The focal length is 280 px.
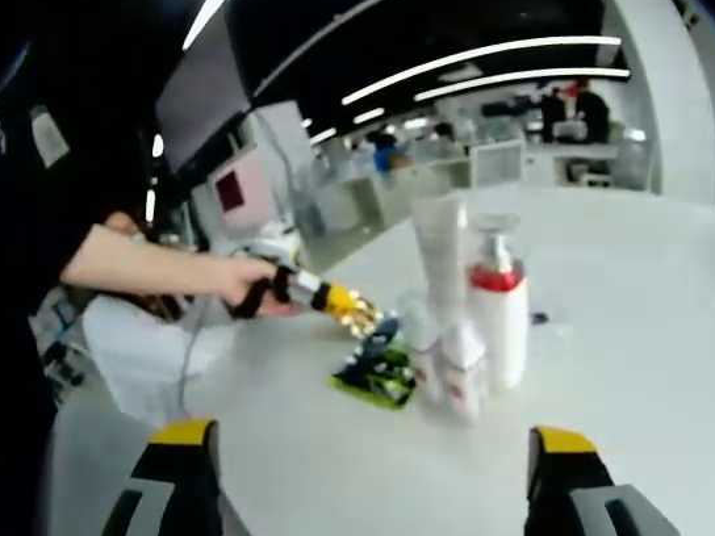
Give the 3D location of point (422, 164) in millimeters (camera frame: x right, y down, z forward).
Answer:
(613, -1010, 2525)

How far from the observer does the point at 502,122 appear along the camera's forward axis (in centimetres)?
353.7

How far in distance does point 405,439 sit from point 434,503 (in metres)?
0.073

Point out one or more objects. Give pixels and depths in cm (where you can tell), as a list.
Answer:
- tall white tube (440, 252): 22.3 cm
- table (668, 365)
- white pump bottle (500, 319): 19.3 cm

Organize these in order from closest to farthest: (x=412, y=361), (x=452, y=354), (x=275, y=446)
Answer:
(x=452, y=354) < (x=412, y=361) < (x=275, y=446)

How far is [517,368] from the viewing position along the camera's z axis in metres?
0.214

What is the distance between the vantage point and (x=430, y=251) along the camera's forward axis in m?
0.234

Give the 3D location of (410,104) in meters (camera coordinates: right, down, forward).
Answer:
(0.865, -2.841, 4.149)

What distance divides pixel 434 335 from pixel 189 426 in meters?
0.171

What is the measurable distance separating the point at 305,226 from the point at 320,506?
4.145 meters

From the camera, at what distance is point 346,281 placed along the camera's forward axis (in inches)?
23.54

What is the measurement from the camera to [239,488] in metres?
0.207

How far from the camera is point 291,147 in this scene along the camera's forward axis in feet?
13.509

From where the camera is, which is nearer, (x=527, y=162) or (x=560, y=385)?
(x=560, y=385)

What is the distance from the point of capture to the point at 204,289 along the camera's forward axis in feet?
1.115

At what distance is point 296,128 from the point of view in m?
4.137

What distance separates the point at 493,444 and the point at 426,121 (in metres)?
4.921
